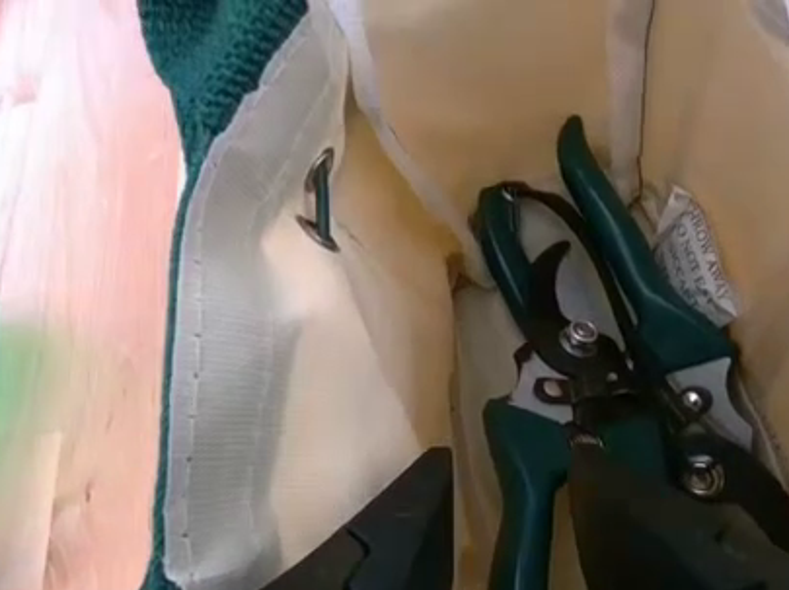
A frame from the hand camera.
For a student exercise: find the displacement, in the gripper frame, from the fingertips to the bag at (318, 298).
Left 3.2 centimetres, up 2.8 centimetres and forward 0.9 centimetres.
